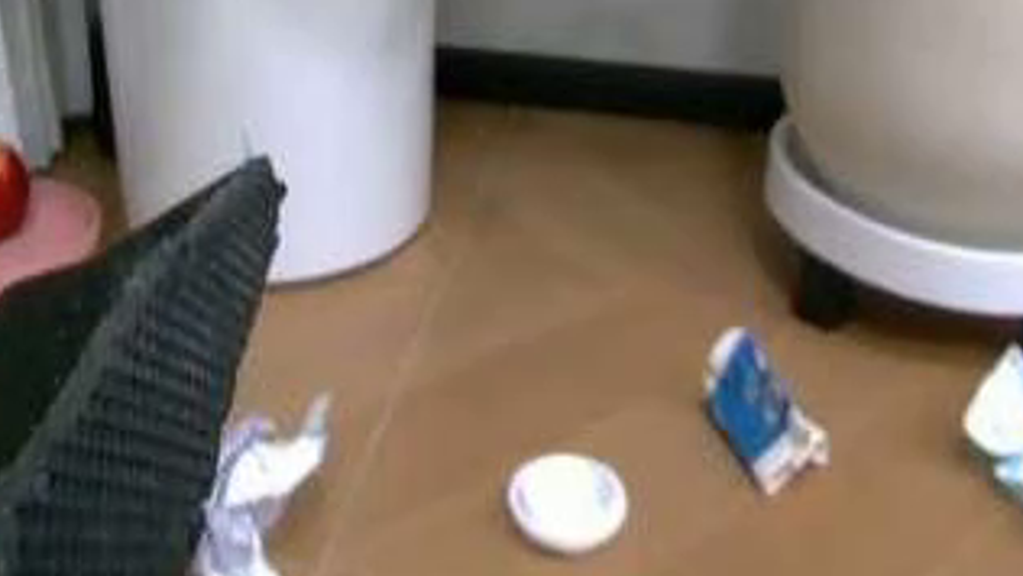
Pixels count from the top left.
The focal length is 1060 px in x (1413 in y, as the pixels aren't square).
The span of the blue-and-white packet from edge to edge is 3 inches.
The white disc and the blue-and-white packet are 7 inches apart.
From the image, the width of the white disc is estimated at 4 inches.
